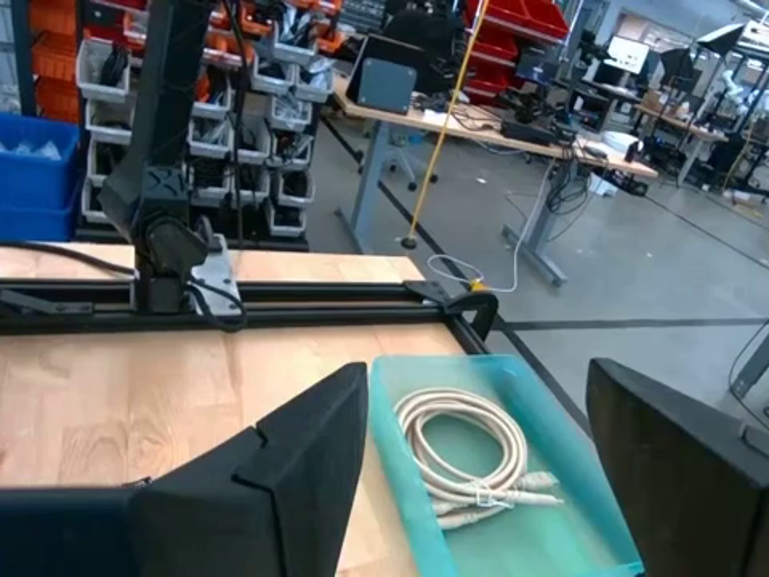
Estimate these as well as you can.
**Question:** In the image seen by the wrist camera, must the arm shift upward or downward to aim at the teal tray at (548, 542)? Answer in a sentence.
**Answer:** It has to go down to point at the teal tray.

**Question:** How far apart sideways are the gripper tips and the teal tray, and in what direction? Tell me briefly.
**Answer:** Estimate: 10.2 centimetres to the right.

**Question:** tcp to the teal tray along the approach axis, how far
Tell me briefly.
**Answer:** The teal tray: 26.3 centimetres.

